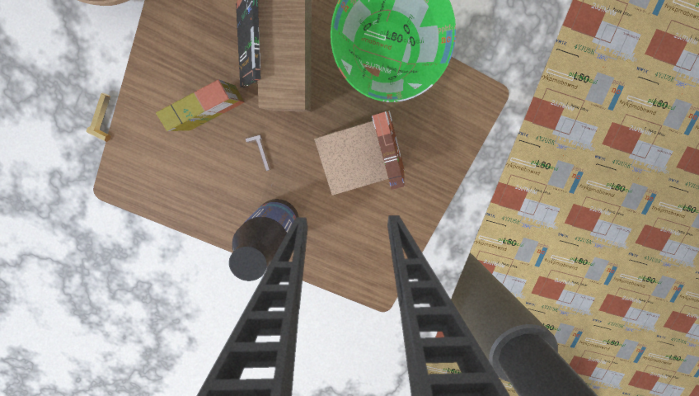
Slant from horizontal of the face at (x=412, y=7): 61 degrees
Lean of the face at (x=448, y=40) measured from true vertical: 25 degrees
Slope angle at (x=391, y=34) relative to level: 0 degrees
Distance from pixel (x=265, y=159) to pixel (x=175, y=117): 9.1 centimetres
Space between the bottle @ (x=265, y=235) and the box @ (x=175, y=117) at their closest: 10.5 centimetres
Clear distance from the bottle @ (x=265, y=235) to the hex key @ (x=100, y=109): 17.3 centimetres
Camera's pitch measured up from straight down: 14 degrees
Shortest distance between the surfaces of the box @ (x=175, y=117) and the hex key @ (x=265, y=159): 3.2 centimetres
